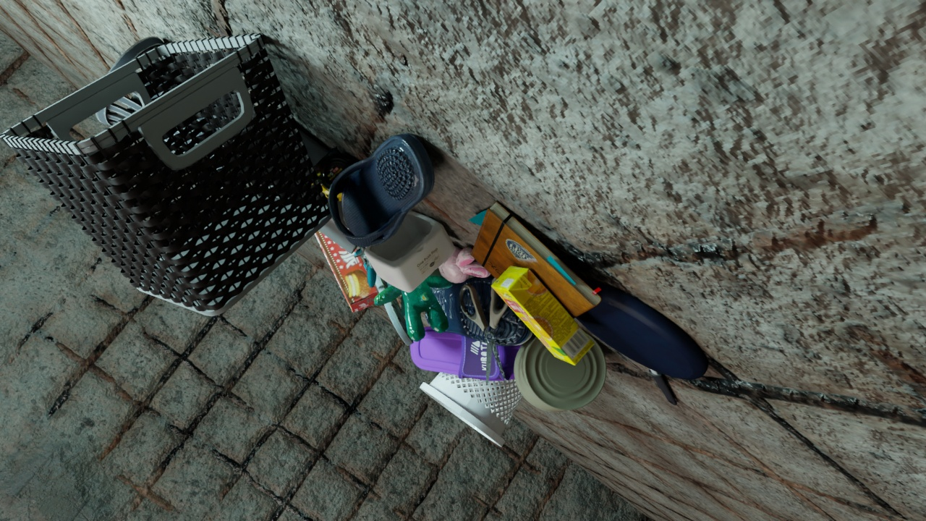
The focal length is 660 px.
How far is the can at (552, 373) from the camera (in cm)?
100.7
